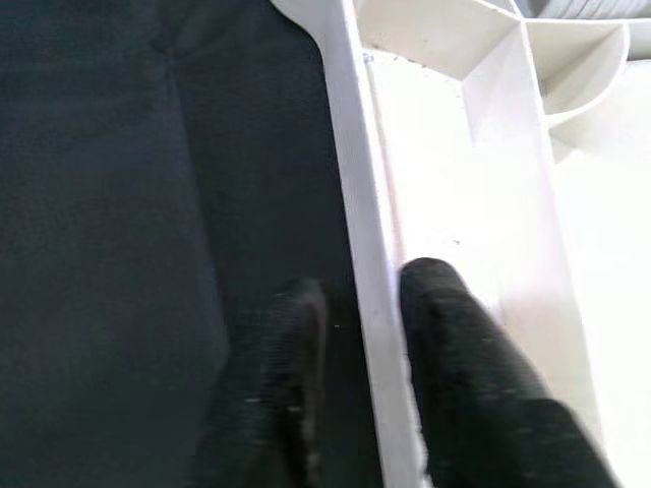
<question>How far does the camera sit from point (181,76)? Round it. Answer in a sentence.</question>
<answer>The estimated depth of point (181,76) from the camera is 13 centimetres.</answer>
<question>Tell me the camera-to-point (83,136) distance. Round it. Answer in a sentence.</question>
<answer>In this image, the depth of point (83,136) is roughly 12 centimetres.</answer>
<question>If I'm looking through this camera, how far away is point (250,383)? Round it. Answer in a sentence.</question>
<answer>Point (250,383) sits 6 centimetres from the camera.</answer>
